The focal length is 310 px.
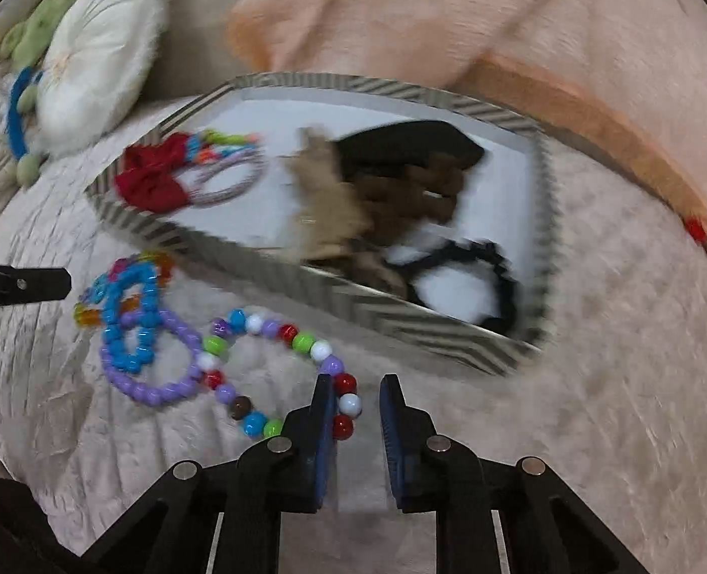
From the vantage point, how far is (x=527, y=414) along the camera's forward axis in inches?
4.66

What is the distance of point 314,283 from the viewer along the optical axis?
127 millimetres

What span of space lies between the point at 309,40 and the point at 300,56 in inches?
1.02

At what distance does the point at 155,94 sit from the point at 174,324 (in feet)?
1.943

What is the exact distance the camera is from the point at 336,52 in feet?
0.961

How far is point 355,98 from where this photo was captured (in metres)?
0.270

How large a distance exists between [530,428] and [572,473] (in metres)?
0.035

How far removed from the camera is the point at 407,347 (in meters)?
0.140

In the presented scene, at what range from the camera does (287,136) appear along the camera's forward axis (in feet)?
0.810

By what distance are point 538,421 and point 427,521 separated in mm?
68

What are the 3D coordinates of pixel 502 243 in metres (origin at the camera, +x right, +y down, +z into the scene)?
(0.091, -0.028, 0.173)

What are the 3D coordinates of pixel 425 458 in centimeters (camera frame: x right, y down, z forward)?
(1.8, 4.2, 6.6)

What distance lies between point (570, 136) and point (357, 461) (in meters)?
0.376

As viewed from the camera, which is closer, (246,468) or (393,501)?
(246,468)

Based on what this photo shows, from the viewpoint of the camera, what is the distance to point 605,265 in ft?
0.544

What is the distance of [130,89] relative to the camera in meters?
0.296

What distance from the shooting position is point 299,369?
13.5 centimetres

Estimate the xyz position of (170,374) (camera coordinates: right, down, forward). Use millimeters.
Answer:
(-92, 43, 132)

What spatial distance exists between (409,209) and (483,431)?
0.114 meters

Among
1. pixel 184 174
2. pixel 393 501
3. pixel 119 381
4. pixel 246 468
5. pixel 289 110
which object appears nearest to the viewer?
pixel 246 468

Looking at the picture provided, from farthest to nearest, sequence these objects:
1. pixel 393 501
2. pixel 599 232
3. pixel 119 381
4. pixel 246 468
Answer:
pixel 599 232 → pixel 119 381 → pixel 393 501 → pixel 246 468

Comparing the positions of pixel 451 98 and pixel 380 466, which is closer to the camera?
pixel 380 466

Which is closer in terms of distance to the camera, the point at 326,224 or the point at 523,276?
the point at 326,224
